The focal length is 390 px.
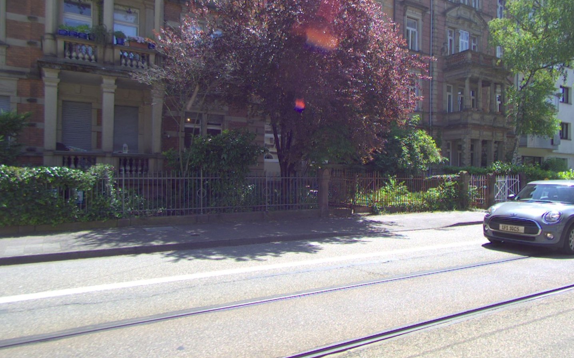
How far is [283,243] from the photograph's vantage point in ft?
29.0

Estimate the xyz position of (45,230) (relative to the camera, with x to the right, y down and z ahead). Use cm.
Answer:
(-562, 114, 906)

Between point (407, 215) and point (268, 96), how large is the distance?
644cm

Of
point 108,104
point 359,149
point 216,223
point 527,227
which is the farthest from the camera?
point 108,104

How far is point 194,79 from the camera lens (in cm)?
1123

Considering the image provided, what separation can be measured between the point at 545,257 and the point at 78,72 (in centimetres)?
1365

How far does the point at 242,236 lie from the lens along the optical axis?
9081 millimetres

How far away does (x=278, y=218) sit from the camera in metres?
12.1

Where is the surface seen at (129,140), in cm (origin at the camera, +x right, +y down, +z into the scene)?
(-634, -148, 1567)

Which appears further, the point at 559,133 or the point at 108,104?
the point at 559,133

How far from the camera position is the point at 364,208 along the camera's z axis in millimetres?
14270

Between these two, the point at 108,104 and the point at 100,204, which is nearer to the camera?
the point at 100,204

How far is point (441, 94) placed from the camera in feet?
83.2

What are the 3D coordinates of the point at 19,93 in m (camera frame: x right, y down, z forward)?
(-9.49, -2.90, 13.70)

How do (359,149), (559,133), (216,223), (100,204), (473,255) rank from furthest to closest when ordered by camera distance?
(559,133)
(359,149)
(216,223)
(100,204)
(473,255)

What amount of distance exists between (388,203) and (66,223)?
10789 millimetres

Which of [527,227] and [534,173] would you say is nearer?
[527,227]

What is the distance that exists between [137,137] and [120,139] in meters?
0.63

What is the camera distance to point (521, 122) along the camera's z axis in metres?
24.0

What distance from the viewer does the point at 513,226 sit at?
346 inches

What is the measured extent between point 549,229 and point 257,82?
7.44 metres

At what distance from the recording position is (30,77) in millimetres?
13661

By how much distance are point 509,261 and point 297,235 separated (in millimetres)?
4578
